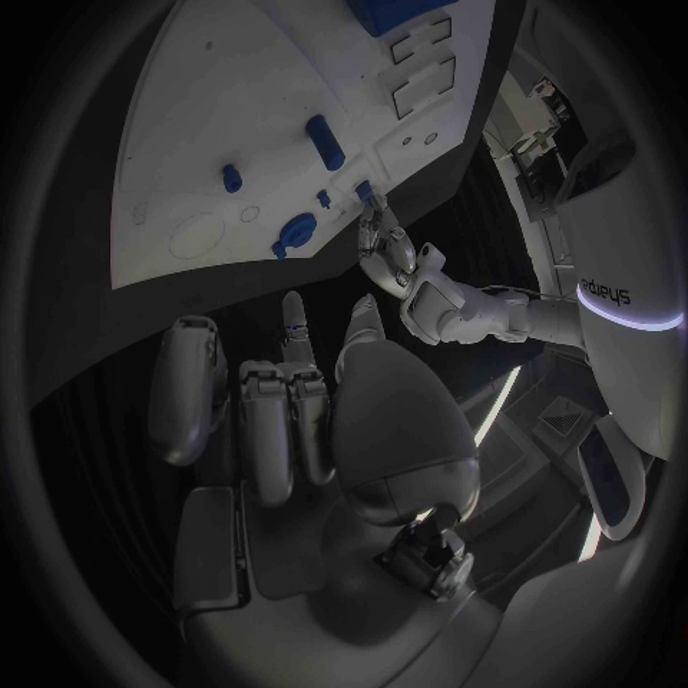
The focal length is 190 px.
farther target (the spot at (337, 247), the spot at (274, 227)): spot at (337, 247)
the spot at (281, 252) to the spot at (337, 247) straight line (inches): 9.7
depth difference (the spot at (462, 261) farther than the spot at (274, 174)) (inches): 43.3
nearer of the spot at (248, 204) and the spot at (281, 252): spot at (248, 204)
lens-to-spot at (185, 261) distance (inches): 6.9
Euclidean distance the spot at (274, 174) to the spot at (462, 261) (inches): 60.3
